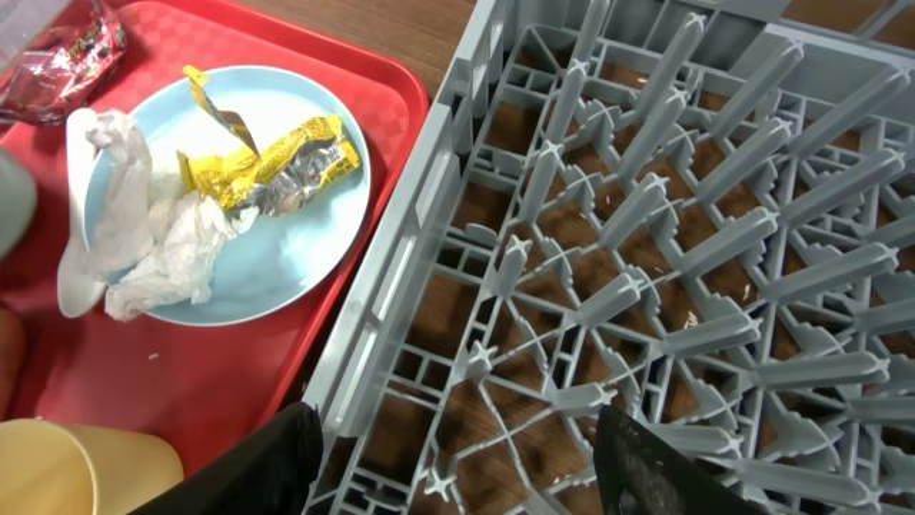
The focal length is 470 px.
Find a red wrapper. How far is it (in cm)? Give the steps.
Position in the image: (59, 57)
Opposite edges: (32, 42), (88, 98)
Size in pixels = sqrt((88 - 32)**2 + (98 - 42)**2) = 79 px
Physical size ~ 5.6 cm
Depth = focal length * physical size / size in pixels = 470 * 5.6 / 79 = 33.3 cm
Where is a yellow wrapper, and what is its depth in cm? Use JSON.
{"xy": [272, 163], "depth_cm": 28.5}
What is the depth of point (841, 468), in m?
0.25
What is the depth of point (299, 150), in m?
0.29
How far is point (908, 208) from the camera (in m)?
0.29
